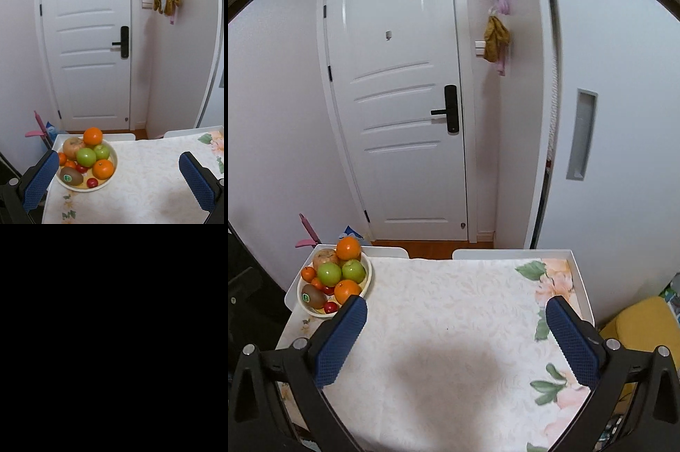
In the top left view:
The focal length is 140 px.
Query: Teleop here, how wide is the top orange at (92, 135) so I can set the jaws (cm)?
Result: 6.3 centimeters
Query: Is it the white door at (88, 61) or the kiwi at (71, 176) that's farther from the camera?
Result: the white door
